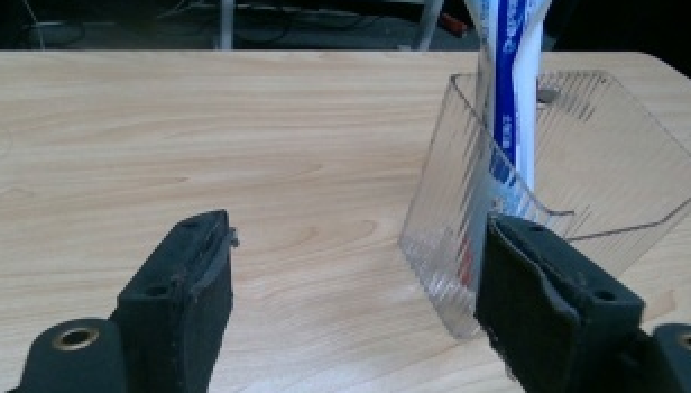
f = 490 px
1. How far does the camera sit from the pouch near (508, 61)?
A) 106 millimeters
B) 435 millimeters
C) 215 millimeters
C
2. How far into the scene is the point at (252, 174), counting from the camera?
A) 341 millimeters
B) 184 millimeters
A
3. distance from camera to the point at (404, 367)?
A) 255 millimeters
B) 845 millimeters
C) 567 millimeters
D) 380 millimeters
A
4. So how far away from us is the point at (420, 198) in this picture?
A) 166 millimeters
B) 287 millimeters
B
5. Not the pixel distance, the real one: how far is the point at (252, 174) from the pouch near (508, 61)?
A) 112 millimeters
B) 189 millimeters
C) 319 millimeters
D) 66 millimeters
B
